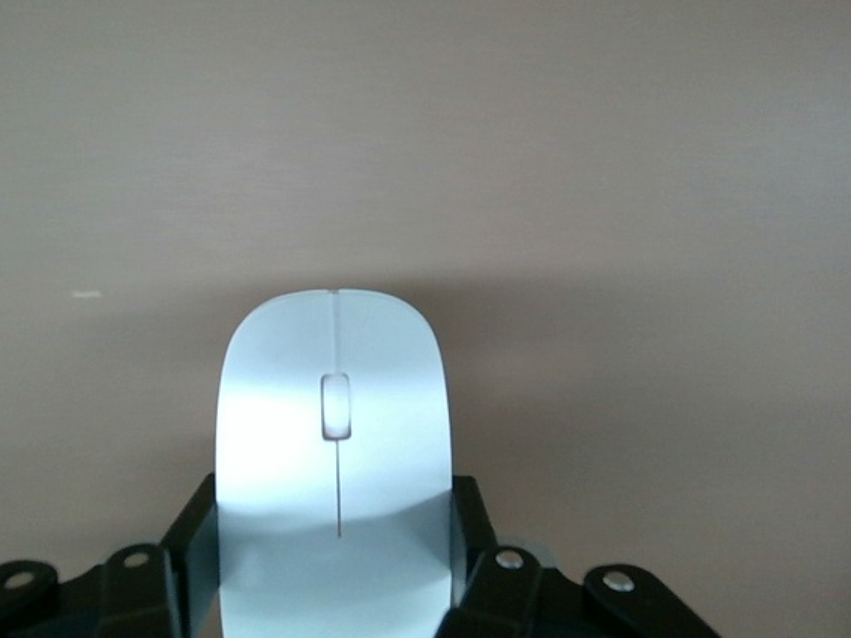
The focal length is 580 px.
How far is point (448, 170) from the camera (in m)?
0.239
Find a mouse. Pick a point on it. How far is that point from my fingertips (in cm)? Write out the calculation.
Where the fingertips would meet: at (338, 504), depth ≈ 16.4 cm
Mouse: at (332, 436), depth ≈ 14.1 cm
Forward = object depth - fingertip depth = 14.1 - 16.4 = -2.3 cm
Right of the fingertips ≈ 0.0 cm
Down from the fingertips ≈ -2.6 cm
Straight-line distance = sqrt(forward^2 + right^2 + down^2) = sqrt((-2.3)^2 + 0.0^2 + (-2.6)^2) = 3.5 cm
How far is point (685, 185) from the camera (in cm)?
24.7
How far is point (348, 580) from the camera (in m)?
0.139
